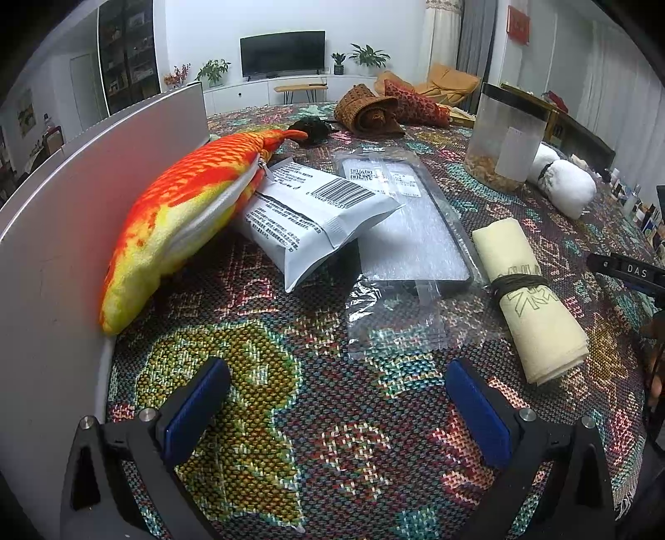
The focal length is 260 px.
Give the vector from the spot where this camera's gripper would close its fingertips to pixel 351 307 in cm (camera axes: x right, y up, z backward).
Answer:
(0.8, 2.4, 0.2)

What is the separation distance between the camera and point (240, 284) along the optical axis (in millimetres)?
140

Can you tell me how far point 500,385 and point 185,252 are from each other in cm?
17.2

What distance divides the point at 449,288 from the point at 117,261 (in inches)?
7.15

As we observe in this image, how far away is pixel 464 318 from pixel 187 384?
13.7cm

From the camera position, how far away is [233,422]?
0.303 feet

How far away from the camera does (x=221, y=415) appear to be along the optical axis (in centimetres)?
9.3

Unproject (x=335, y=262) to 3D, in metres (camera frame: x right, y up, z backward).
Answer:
(-0.001, 0.013, -0.151)

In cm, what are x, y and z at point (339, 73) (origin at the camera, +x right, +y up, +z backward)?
(3.3, 219.1, -197.7)

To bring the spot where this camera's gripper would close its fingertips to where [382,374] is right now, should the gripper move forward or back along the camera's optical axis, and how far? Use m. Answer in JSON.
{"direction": "back", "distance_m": 0.022}

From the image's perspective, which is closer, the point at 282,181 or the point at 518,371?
the point at 518,371

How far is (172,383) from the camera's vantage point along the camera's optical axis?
0.327ft

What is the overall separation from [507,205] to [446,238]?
130 millimetres

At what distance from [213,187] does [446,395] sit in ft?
0.498

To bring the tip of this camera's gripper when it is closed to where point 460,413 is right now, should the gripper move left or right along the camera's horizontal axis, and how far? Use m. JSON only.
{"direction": "right", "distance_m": 0.056}

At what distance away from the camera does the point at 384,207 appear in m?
0.134

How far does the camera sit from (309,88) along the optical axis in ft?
5.968

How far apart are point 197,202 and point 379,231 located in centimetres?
10.6

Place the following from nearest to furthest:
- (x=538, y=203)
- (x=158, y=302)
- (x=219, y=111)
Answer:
(x=158, y=302) → (x=538, y=203) → (x=219, y=111)

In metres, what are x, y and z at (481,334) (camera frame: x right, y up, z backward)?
(0.079, -0.027, -0.122)

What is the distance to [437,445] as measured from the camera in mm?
87

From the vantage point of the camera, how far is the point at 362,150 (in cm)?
26.2

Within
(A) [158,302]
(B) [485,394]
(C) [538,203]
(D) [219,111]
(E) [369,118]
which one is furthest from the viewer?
(D) [219,111]

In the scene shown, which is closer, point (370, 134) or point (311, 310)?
point (311, 310)

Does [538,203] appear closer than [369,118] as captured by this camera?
Yes

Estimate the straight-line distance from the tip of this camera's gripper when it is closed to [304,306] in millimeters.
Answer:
29

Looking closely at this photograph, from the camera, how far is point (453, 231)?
171 millimetres
